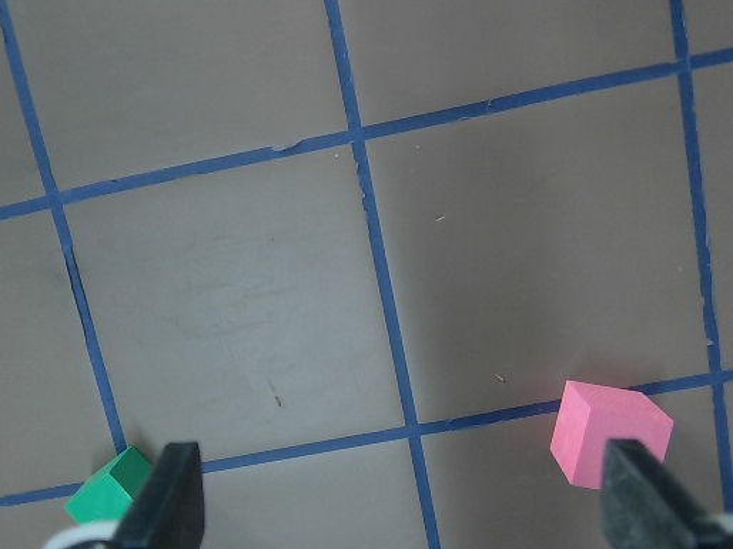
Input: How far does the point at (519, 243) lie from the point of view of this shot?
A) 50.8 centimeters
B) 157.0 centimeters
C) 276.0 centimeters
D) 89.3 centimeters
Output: A
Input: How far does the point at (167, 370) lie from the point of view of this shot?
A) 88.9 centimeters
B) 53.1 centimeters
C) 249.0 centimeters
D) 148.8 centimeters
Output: B
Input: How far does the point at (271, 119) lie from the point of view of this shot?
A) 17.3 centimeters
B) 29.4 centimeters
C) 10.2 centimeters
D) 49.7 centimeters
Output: D
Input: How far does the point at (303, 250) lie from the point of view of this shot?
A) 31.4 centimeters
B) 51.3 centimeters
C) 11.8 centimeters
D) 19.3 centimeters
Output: B
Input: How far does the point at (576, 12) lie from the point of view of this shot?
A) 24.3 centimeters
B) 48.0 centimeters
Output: B
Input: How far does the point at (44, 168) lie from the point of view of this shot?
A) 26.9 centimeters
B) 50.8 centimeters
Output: B
